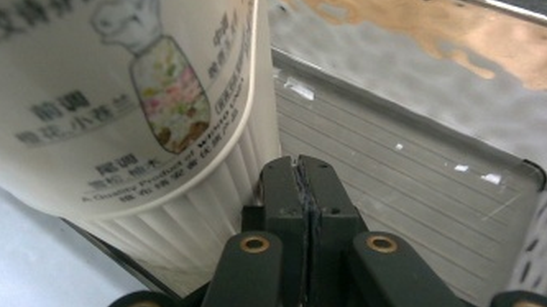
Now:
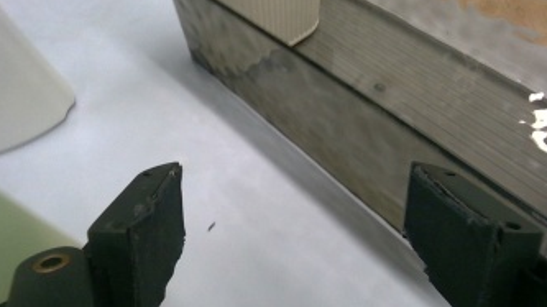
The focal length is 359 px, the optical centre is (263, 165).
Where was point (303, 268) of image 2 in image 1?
out of view
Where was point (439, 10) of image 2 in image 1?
[317, 41]
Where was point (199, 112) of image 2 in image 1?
[36, 245]
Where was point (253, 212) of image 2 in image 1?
out of view
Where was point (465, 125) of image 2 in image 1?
[373, 191]
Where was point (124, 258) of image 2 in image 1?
on the gripper
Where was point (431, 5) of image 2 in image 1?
[307, 36]
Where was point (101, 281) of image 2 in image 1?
on the gripper
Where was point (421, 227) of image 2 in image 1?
on the gripper
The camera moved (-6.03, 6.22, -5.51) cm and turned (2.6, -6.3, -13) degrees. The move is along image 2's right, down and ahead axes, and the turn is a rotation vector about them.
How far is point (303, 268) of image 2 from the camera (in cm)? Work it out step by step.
In image 1: out of view, so can't triangulate
Depth by eye ≈ 19.1 cm
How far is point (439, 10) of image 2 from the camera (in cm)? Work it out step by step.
In image 1: (317, 41)
Lens distortion: small
With the camera's turn undone = (317, 41) rotated by (-2.6, 6.3, 13) degrees = (382, 76)
Shift in y = 76 - 10 = 66 px
Pixels from centre = 76 - 165 = -89 px
Depth = (focal length * move down - pixels from centre * move ahead) / shift = (359 * 6.22 - (-89) * (-5.51)) / 66 = (2232.98 - 490.39) / 66 = 1742.59 / 66 = 26.4 cm
